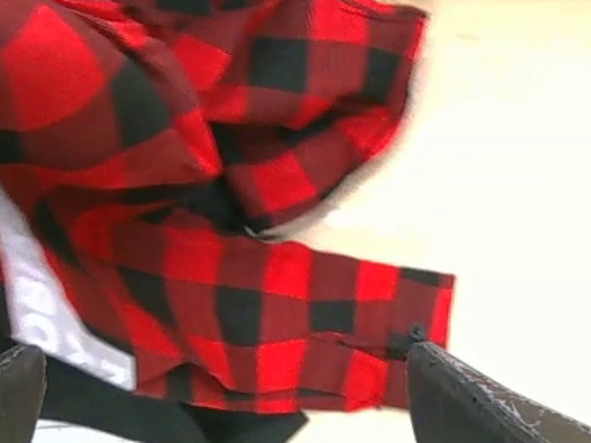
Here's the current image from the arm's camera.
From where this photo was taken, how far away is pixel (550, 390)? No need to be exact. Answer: 0.43 m
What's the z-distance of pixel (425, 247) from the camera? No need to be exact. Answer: 0.45 m
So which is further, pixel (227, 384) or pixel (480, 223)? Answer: pixel (480, 223)
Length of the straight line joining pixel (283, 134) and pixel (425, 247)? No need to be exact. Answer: 0.13 m
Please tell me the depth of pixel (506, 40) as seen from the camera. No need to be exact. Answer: 0.49 m
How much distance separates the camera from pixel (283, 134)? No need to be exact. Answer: 0.44 m
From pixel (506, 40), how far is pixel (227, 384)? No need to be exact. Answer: 0.34 m
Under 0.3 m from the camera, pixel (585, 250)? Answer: no
